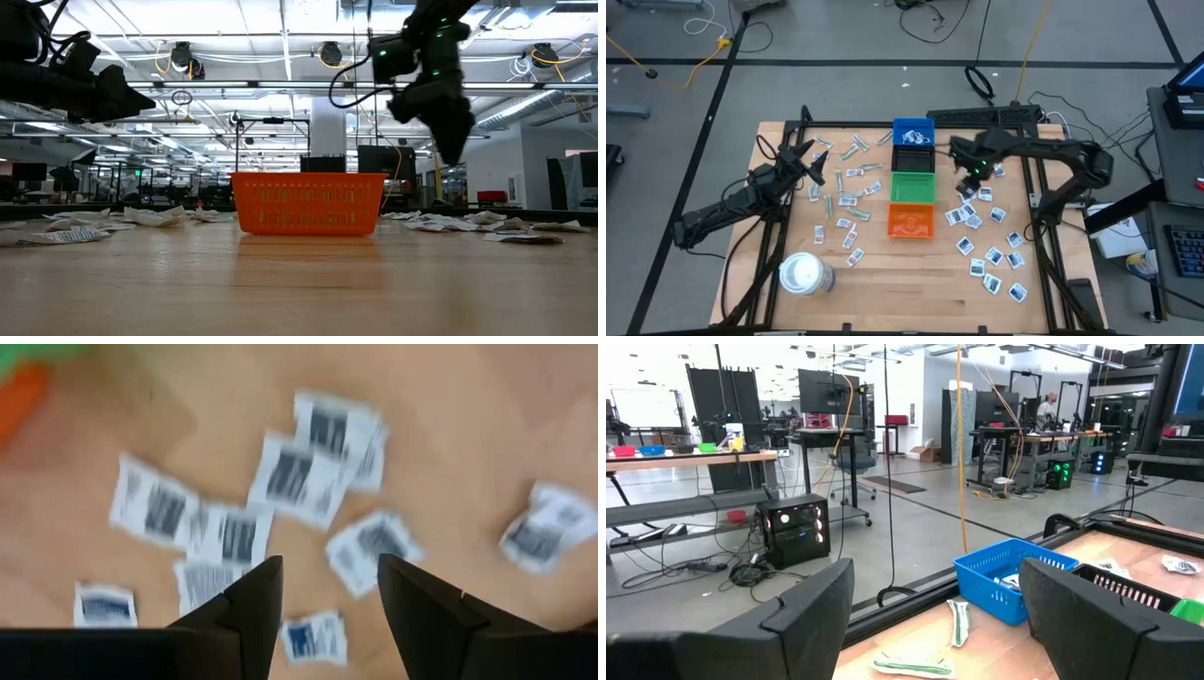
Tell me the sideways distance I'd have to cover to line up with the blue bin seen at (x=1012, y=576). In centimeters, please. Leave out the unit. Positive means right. 14.8
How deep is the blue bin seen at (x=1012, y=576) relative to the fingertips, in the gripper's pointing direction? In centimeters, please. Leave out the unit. 30.4
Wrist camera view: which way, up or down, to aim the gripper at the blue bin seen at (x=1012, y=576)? down
